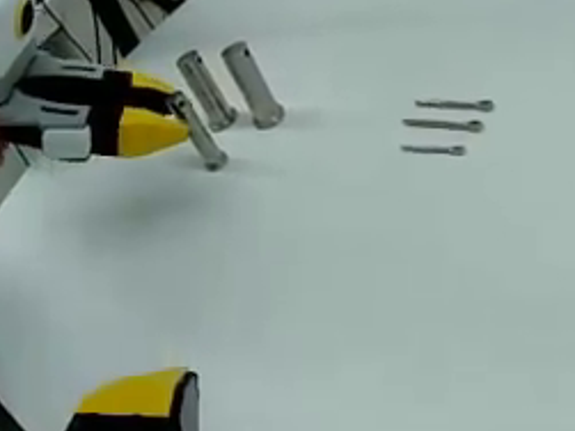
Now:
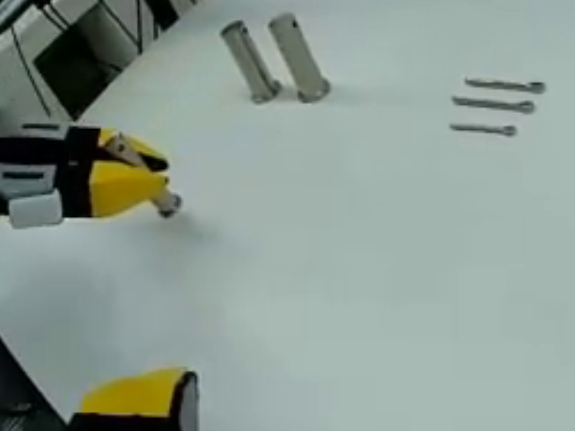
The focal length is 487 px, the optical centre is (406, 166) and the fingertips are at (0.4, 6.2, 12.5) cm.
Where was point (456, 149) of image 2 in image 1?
[410, 168]
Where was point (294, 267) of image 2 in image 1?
[258, 289]
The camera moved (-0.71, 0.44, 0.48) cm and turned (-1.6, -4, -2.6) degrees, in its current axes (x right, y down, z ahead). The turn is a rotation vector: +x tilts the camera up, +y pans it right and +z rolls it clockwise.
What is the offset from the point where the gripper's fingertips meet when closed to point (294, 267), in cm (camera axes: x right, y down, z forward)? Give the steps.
In image 1: (258, 289)
Lens distortion: small
Corrected for the turn = (258, 289) rotated by (1.6, 4, 2.6) degrees = (290, 267)
Disparity in x = 290 - 294 = -4 px, too small to triangulate
Estimated depth: about 24.3 cm
Right of the camera: about -5.8 cm
Down from the camera: about 5.2 cm
Offset = (right, down, depth) - fingertips = (-5.8, 5.2, 24.3) - (0.4, 6.2, 12.5) = (-6.2, -1.0, 11.8) cm
Would the fingertips close on that exact spot? no
